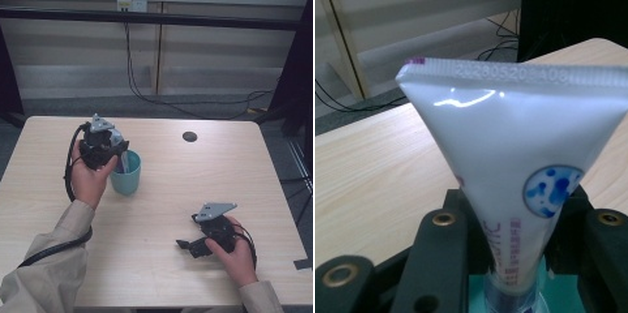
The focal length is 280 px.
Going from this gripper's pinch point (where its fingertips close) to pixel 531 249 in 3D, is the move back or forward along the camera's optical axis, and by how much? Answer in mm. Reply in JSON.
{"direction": "back", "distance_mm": 38}

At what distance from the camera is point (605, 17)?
117.4 centimetres

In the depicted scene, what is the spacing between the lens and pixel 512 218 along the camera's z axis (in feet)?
0.22

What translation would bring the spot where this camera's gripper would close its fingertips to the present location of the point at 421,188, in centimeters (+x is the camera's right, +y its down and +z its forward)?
(-6.6, 2.5, 18.0)

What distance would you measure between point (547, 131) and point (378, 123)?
33.5 centimetres

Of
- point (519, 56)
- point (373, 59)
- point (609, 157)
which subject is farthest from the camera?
point (373, 59)

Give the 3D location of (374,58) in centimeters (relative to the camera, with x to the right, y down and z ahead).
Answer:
(-58.9, -59.9, 174.7)

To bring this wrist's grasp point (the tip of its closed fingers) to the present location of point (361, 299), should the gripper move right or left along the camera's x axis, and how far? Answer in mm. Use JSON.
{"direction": "left", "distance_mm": 36}

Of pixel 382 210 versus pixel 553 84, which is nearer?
pixel 553 84

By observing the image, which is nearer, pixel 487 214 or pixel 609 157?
pixel 487 214

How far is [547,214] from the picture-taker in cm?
6.6

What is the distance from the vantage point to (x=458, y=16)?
155.0 centimetres

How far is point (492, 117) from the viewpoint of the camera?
0.06 metres

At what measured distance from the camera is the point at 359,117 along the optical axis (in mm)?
1395

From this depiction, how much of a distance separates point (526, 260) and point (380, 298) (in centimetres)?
3.9

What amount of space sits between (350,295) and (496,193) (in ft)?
0.12

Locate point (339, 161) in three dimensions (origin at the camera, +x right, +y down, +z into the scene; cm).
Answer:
(-14.5, 0.5, 31.8)

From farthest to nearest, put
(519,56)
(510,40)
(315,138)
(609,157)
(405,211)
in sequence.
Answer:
(510,40), (519,56), (315,138), (609,157), (405,211)

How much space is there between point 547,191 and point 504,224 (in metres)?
0.01

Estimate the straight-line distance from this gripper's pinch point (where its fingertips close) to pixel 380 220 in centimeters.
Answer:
19.1

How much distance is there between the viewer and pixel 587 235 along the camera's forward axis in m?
0.07

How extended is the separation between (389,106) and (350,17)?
1.378 ft

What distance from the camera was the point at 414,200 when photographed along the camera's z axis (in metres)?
0.28

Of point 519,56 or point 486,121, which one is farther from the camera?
point 519,56

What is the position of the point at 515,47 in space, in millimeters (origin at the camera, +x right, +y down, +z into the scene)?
(308, -764, 1971)

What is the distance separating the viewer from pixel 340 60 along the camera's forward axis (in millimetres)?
1356

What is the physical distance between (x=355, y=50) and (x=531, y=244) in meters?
1.47
